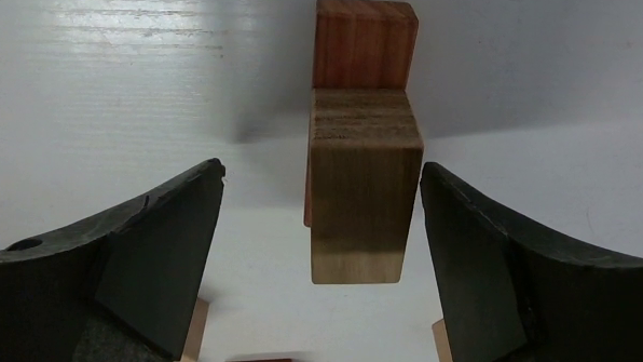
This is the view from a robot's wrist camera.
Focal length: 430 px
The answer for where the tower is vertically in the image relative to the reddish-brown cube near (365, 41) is down.
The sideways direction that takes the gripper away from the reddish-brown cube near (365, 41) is left.
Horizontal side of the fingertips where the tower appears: right
